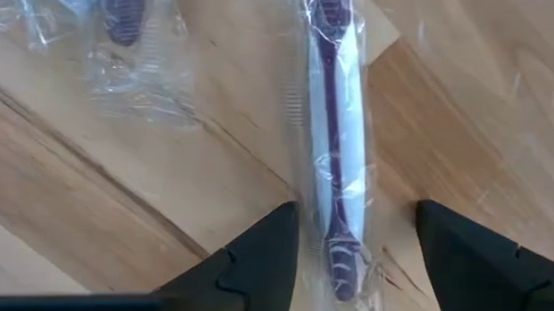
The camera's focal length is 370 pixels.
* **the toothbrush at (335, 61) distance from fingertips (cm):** 5
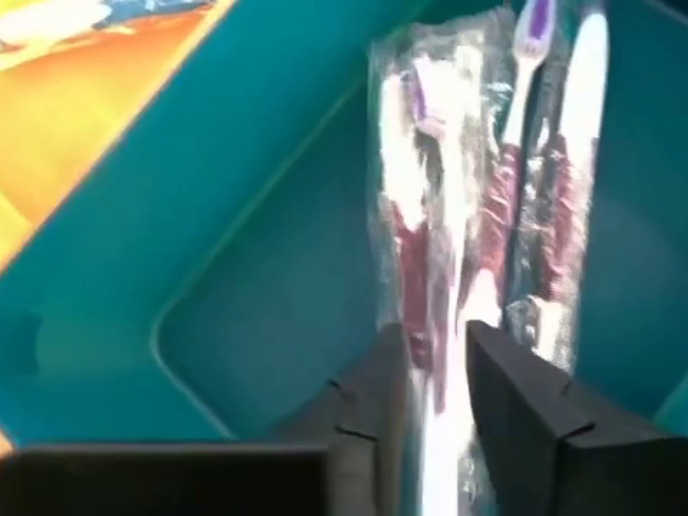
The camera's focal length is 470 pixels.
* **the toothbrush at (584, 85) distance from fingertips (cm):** 10
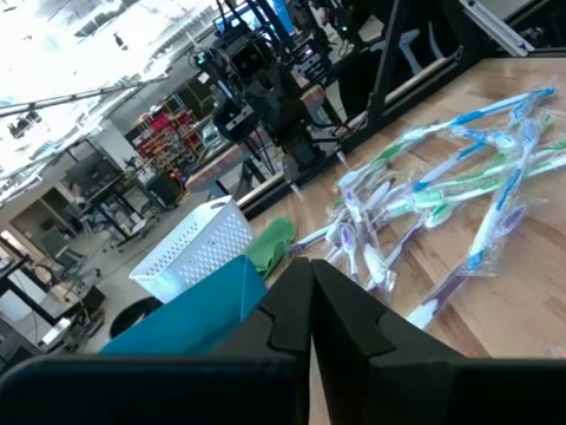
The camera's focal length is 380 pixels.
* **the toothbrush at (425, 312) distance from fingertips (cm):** 23
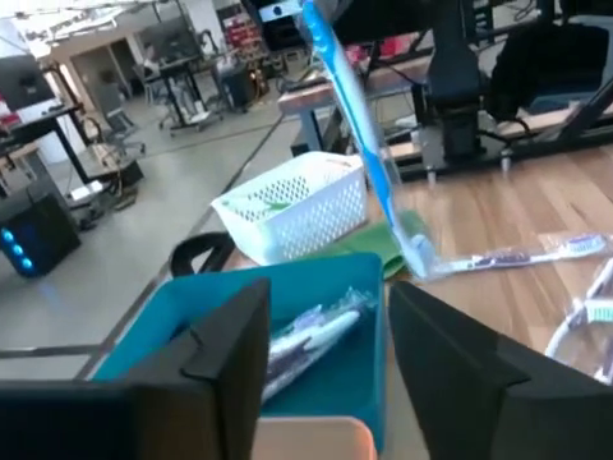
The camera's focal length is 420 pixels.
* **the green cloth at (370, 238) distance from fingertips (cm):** 44
